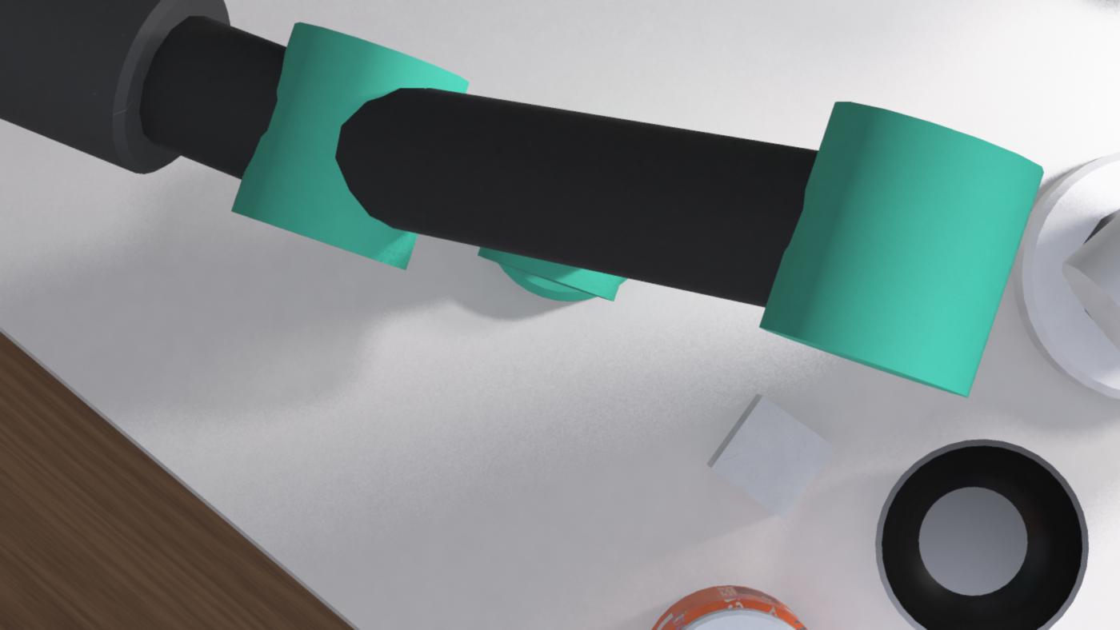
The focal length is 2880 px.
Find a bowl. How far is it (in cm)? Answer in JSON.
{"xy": [982, 540], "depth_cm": 138.0}
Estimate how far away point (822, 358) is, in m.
1.384
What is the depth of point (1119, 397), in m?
1.353
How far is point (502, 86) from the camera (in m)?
1.385
